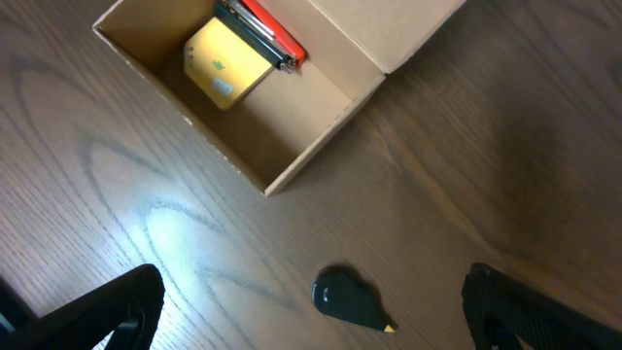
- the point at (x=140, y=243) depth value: 13 inches
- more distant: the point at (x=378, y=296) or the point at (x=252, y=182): The point at (x=378, y=296)
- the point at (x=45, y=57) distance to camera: 13 inches
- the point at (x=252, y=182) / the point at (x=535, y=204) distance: 12 inches
